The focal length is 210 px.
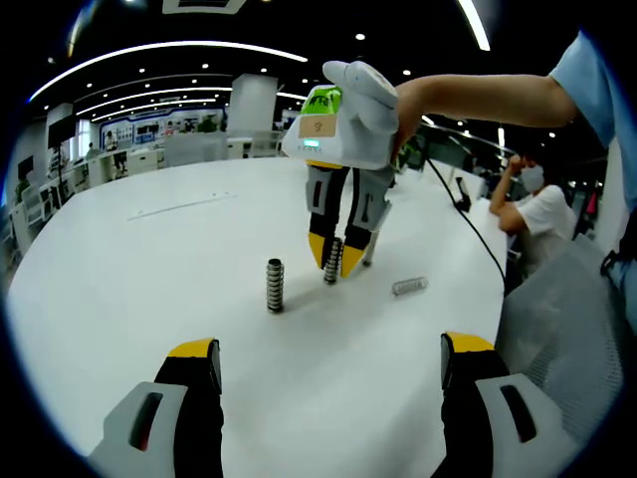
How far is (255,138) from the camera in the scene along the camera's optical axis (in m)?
2.745

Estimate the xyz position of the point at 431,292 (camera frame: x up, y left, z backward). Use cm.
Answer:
(-7.0, -14.5, -26.3)

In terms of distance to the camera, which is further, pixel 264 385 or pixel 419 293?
pixel 419 293

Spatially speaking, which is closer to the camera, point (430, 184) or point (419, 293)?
point (419, 293)

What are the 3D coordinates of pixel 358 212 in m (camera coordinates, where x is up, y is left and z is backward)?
(0.028, -0.030, -0.198)

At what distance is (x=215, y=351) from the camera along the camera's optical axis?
3.43 inches

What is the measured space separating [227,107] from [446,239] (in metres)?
6.616

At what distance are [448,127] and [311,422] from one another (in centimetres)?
695.4

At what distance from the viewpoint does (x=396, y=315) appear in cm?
22.0

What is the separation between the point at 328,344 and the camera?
7.03 inches

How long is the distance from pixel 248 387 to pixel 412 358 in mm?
148

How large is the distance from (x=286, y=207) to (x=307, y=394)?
386 mm

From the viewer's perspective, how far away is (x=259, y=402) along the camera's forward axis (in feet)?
0.385

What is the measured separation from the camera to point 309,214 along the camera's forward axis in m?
0.436

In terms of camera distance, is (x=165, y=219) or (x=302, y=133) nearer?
(x=302, y=133)

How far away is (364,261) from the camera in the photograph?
30.2cm

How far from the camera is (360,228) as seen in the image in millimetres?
204
